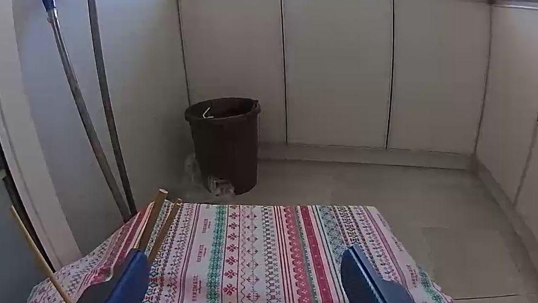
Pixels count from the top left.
Okay, the wooden chopstick seen at (46, 268) versus the dark bin: which one's closer to the camera?
A: the wooden chopstick
B: the dark bin
Answer: A
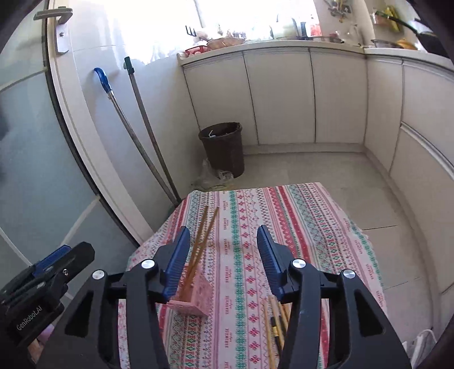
Okay, the pink lattice utensil holder versus the dark bin: which one's closer to the camera?
A: the pink lattice utensil holder
B: the dark bin
Answer: A
